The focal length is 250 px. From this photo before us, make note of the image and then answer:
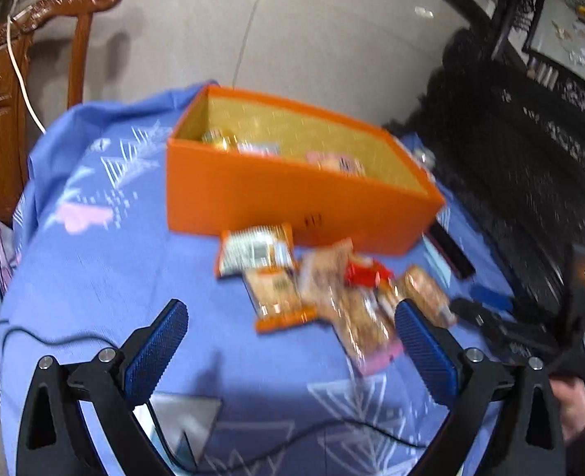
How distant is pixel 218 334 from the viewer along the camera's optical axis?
0.693 feet

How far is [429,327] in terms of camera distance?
0.273 ft

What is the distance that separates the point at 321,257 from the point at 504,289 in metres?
0.44

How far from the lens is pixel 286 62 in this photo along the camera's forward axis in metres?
0.47

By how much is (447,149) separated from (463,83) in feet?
0.66

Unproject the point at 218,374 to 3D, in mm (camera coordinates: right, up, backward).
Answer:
(-62, -116, -186)

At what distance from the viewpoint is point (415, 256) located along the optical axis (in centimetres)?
36.7

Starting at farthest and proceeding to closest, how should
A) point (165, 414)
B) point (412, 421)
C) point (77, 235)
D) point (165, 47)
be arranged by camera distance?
point (165, 47), point (77, 235), point (412, 421), point (165, 414)

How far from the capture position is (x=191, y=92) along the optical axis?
459 mm

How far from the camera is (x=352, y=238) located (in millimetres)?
312

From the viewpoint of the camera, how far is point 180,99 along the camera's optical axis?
18.25 inches

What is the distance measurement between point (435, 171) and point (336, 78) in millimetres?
352

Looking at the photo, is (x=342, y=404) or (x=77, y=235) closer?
(x=342, y=404)

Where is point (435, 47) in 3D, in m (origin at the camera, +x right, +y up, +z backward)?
(0.395, 0.515, -0.461)

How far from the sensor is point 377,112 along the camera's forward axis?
60.6 centimetres

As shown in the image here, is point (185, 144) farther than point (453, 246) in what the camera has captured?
No

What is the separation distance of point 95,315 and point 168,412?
111 mm

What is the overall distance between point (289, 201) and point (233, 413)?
204 millimetres

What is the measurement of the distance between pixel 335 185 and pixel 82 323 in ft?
0.93

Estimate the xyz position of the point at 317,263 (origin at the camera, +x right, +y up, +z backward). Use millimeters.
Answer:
(25, -25, -249)

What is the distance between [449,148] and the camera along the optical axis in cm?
57.6

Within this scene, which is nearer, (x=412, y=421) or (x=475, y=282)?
(x=412, y=421)

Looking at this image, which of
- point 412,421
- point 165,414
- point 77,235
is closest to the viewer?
point 165,414
